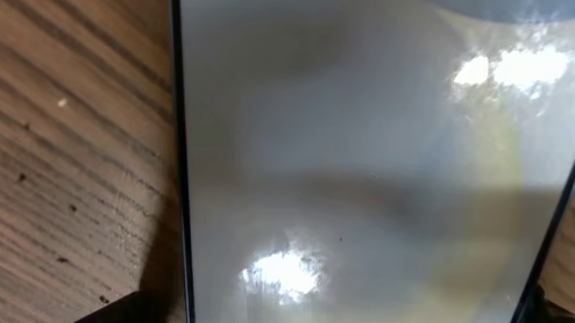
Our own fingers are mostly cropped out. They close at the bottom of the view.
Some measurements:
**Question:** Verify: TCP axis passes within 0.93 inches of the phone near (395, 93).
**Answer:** no

